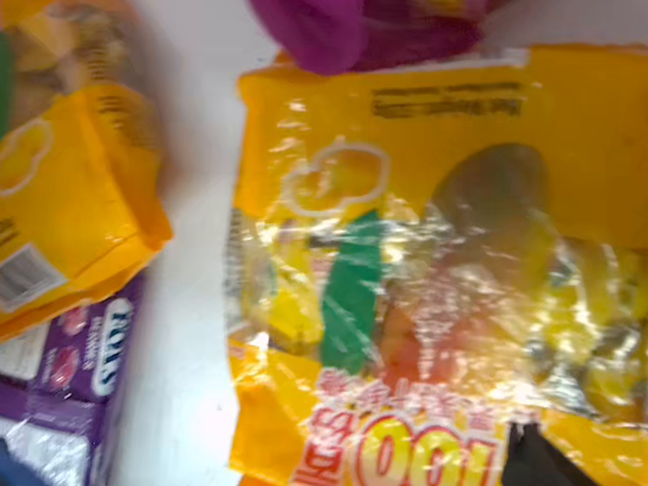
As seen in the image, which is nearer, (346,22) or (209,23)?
(346,22)

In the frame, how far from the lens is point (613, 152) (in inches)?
6.06

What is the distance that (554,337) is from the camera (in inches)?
6.87

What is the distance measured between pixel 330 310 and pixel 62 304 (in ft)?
0.405

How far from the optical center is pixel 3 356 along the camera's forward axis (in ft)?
0.874

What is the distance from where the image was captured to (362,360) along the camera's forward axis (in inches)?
7.56

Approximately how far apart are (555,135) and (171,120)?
0.175 m

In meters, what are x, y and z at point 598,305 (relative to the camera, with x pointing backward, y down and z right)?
(-0.168, 0.015, 0.077)

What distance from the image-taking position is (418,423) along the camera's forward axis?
0.640 ft

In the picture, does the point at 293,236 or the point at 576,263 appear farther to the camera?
the point at 293,236

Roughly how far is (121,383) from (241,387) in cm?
9.5

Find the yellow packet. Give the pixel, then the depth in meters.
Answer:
(465, 266), 0.177 meters

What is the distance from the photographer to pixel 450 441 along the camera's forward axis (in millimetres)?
193

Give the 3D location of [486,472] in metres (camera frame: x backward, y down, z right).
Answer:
(-0.190, 0.067, 0.050)

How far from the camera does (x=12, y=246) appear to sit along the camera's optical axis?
21.3 cm

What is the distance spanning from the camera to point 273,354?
7.87 inches

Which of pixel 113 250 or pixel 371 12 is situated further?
pixel 113 250

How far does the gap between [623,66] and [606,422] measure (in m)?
0.096
